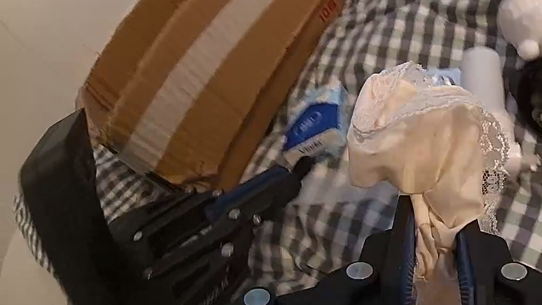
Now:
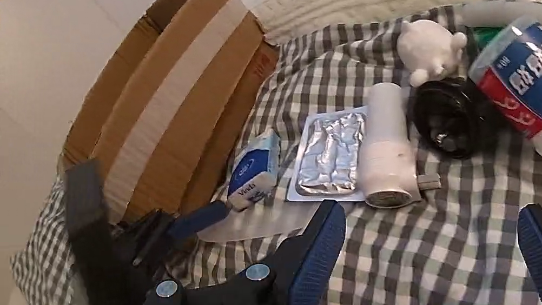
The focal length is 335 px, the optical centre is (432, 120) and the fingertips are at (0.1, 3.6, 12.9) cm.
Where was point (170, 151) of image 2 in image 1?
[219, 94]
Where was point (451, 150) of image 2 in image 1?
out of view
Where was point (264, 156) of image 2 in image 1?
[333, 111]
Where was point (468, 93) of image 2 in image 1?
out of view
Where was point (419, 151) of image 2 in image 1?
[516, 127]
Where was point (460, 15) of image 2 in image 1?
out of view
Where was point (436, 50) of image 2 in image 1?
out of view
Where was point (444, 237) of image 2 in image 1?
out of view
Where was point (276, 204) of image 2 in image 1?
[342, 166]
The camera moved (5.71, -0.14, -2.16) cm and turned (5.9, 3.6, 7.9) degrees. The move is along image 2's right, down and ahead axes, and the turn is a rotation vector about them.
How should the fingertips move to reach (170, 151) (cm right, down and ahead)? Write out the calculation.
Match in image 1: (219, 94)
Lens distortion: too large to triangulate
Depth by eye ≈ 23.6 cm
Right of the camera ≈ -24.1 cm
Down from the camera ≈ 2.9 cm
Offset = (right, down, depth) − fingertips = (-24.1, 2.9, 23.6) − (0.1, 3.6, 12.9) = (-24.2, -0.7, 10.7) cm
Would the fingertips close on that exact spot? no
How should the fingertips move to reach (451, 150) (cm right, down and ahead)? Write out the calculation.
Match in image 1: out of view, so can't triangulate
Depth by eye ≈ 24.3 cm
Right of the camera = (x − centre x) × depth ÷ focal length = (451 − 432) × 24.3 ÷ 335 = 1.4 cm
Down from the camera = (y − centre y) × depth ÷ focal length = (150 − 120) × 24.3 ÷ 335 = 2.2 cm
Offset = (right, down, depth) − fingertips = (1.4, 2.2, 24.3) − (0.1, 3.6, 12.9) = (1.3, -1.4, 11.4) cm
Would the fingertips close on that exact spot? no
